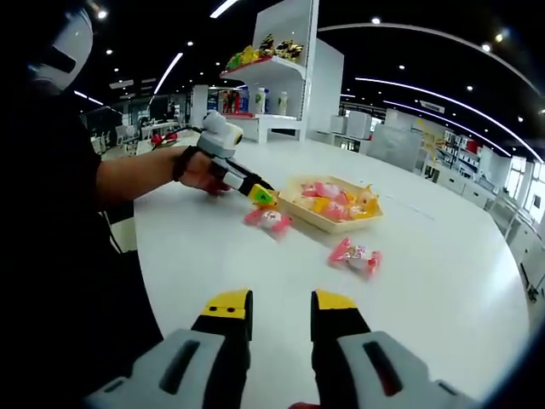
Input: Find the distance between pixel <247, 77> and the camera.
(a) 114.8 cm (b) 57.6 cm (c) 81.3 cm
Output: a
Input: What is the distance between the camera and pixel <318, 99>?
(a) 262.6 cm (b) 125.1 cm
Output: a
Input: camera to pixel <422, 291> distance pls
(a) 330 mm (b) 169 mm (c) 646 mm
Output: b
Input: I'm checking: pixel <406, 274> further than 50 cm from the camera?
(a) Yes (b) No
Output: b
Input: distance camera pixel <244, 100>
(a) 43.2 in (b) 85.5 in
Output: a
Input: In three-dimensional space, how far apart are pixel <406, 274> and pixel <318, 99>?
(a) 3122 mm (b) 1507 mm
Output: a
